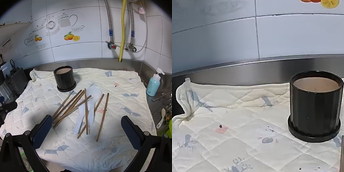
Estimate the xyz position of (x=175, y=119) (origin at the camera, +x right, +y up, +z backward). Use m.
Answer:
(-0.216, -0.073, -0.492)

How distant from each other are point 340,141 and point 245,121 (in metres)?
0.217

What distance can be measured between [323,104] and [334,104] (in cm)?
2.5

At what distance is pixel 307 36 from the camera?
48.8 cm

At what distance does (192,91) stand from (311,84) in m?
0.293

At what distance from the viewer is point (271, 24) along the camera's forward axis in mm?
477

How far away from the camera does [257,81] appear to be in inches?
20.12

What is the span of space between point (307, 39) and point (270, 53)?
0.316ft

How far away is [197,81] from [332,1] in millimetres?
382

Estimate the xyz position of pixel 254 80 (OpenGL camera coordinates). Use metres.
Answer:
(-0.009, 0.013, -0.511)

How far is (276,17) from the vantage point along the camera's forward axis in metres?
0.469

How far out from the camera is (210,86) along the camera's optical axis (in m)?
0.511

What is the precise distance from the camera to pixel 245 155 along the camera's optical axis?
1.208 ft

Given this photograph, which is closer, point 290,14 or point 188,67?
point 290,14

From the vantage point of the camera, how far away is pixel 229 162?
13.99 inches

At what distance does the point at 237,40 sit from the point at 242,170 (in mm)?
305

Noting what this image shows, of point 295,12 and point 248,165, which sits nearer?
point 248,165

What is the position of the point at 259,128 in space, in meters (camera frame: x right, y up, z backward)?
(0.003, -0.092, -0.433)

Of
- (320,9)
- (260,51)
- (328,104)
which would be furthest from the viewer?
(260,51)

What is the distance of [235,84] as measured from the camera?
0.515 metres

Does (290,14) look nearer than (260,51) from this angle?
Yes

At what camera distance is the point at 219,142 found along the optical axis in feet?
1.346

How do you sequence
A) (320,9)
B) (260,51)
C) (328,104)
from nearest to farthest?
1. (328,104)
2. (320,9)
3. (260,51)
